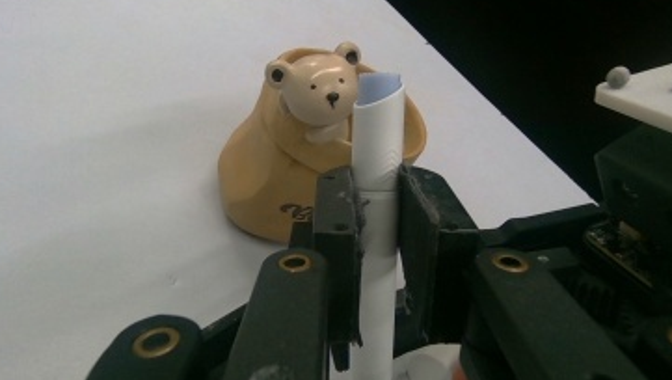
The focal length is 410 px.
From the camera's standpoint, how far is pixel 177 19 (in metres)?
0.29

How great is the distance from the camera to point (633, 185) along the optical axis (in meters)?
0.13

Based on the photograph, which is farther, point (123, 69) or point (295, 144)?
point (123, 69)

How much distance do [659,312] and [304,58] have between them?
138 mm

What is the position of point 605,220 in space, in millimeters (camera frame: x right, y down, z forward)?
(101, 12, 151)

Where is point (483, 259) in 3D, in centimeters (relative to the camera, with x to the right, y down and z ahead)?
(2.7, 1.3, 7.3)

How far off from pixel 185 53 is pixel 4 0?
0.10 meters

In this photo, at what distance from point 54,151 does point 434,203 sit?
185 mm

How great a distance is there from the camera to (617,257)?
133mm

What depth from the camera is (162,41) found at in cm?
27.0

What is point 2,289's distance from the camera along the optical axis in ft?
0.48

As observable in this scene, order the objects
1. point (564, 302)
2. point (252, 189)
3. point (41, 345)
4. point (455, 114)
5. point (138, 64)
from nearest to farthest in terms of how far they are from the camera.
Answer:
point (564, 302), point (41, 345), point (252, 189), point (138, 64), point (455, 114)

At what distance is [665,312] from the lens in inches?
4.53

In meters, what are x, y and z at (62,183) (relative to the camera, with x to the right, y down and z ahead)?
(-0.123, -0.003, 0.180)

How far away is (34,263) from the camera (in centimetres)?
15.5

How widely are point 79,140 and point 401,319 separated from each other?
0.571 feet

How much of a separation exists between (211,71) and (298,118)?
15.0cm

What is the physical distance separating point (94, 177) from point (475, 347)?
0.18m

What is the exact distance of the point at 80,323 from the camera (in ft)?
0.49

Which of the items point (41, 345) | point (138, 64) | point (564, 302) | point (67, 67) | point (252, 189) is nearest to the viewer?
point (564, 302)

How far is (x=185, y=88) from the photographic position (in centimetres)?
25.3

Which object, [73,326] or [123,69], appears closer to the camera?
[73,326]

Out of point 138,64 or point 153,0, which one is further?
point 153,0
